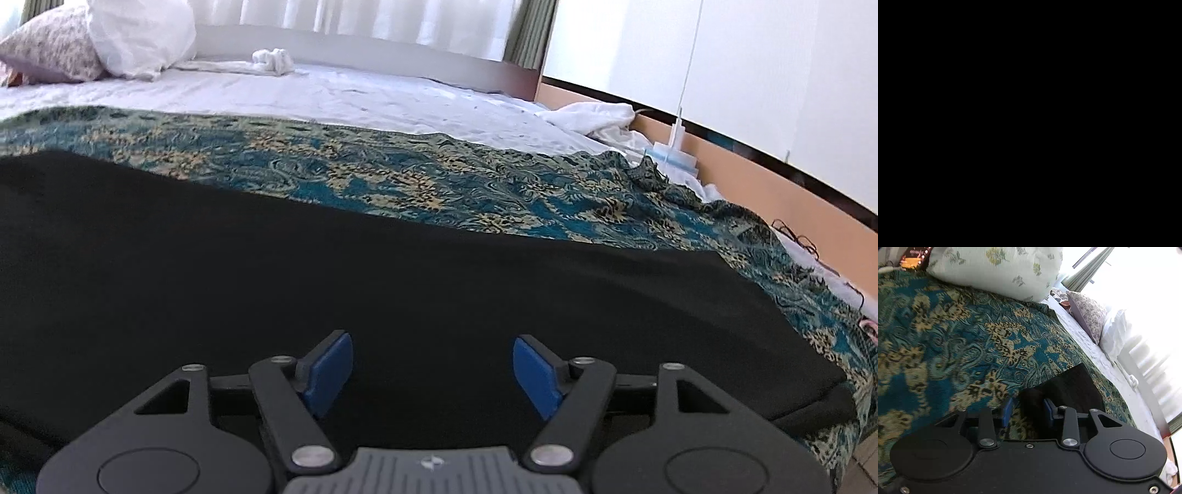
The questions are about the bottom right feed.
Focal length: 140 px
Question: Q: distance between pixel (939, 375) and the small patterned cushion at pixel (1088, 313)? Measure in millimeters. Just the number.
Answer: 973

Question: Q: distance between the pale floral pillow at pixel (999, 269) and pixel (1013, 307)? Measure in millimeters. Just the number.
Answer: 123

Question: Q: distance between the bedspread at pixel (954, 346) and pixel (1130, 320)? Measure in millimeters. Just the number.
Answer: 1693

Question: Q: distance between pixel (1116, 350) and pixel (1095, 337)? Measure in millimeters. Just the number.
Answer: 194

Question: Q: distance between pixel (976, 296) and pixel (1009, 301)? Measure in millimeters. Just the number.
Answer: 129

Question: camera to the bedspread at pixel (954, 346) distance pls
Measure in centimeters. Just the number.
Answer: 15.8

